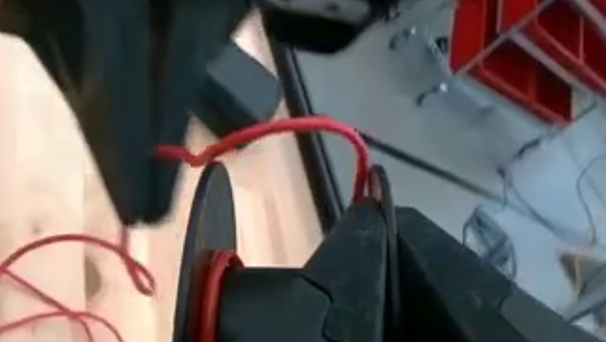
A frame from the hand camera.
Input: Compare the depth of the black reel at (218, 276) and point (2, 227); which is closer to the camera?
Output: Closer: the black reel at (218, 276)
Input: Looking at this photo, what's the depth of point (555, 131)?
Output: Maybe 3.75 m.
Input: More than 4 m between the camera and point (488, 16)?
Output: nope
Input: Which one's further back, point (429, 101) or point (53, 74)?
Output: The more distant is point (429, 101).
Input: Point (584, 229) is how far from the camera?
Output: Roughly 3.84 m.
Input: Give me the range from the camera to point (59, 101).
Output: I'd estimate 0.43 m.
